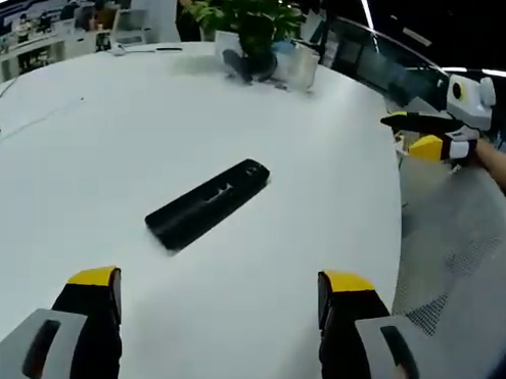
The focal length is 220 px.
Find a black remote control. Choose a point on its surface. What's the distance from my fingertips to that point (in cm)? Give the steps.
Where the fingertips would meet: pixel (219, 247), depth: about 12.4 cm
Black remote control: pixel (208, 203), depth: about 20.8 cm
Ahead = object depth - fingertip depth = 20.8 - 12.4 = 8.4 cm
Right of the fingertips: about -1.3 cm
Down from the fingertips: about -1.2 cm
Total distance = sqrt(ahead^2 + right^2 + down^2) = sqrt(8.4^2 + (-1.3)^2 + (-1.2)^2) = 8.6 cm
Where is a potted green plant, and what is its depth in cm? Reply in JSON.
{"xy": [255, 21], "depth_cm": 53.4}
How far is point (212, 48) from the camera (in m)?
1.00
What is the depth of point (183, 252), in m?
0.17
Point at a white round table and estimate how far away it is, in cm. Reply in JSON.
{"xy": [69, 167], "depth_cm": 22.4}
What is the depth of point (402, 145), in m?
0.93
